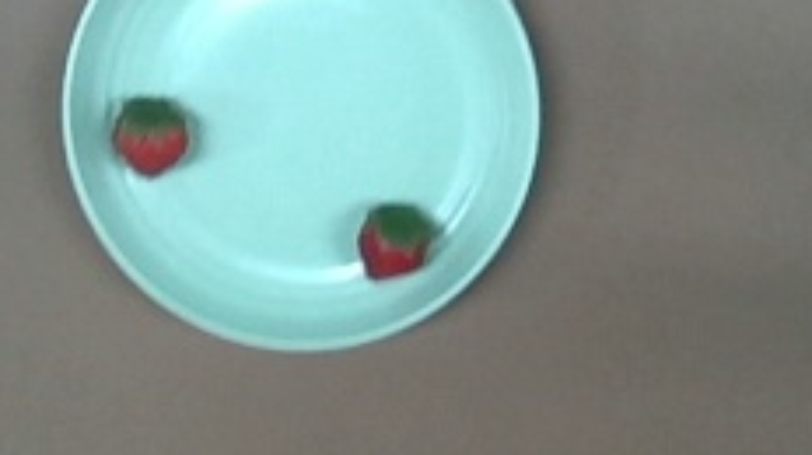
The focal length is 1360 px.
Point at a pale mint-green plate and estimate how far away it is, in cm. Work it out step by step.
Location: (365, 82)
Edge pixels: (64, 112), (537, 112)
Size in pixels = 537 - 64 = 473 px
Real size ~ 19.7 cm
Depth = focal length * real size / size in pixels = 1360 * 19.7 / 473 = 56.6 cm
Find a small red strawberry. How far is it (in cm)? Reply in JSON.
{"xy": [397, 232], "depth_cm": 56.8}
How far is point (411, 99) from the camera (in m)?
0.581
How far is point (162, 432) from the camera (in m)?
0.615
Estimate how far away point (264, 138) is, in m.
0.588
